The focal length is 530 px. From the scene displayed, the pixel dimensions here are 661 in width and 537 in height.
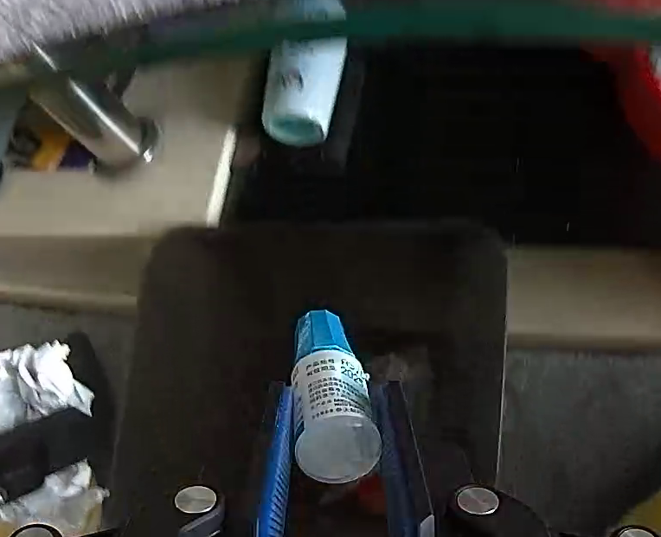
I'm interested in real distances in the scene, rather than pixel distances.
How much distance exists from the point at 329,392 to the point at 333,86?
22.0 centimetres

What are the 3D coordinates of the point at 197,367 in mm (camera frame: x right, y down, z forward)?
(-68, 51, 263)

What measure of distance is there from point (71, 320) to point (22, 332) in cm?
9.5

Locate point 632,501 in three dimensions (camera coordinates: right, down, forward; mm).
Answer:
(258, 198, 370)

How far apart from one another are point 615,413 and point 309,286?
1.030ft

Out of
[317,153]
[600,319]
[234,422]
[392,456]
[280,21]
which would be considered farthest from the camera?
[600,319]

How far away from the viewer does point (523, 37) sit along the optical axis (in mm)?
109

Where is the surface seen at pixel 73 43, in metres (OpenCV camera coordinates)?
(-0.079, -0.070, 0.141)

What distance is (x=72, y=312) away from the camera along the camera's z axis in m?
0.590

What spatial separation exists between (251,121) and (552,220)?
0.193m

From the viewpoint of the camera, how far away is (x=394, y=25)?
0.378 ft

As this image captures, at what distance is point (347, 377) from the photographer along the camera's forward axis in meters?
0.126

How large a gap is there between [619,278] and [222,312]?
0.299 meters

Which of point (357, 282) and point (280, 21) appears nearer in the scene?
point (280, 21)

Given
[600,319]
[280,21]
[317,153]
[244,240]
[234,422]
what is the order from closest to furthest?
[280,21] < [234,422] < [244,240] < [317,153] < [600,319]

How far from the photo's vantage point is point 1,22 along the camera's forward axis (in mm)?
163

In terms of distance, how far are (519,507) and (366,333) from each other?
0.169 meters

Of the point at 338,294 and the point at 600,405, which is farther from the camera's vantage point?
the point at 600,405

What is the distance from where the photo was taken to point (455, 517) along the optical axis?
2.95 inches

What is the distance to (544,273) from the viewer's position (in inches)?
15.57

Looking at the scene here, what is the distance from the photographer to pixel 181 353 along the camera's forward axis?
10.55 inches

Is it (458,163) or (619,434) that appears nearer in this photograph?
(458,163)

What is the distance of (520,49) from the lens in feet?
0.986
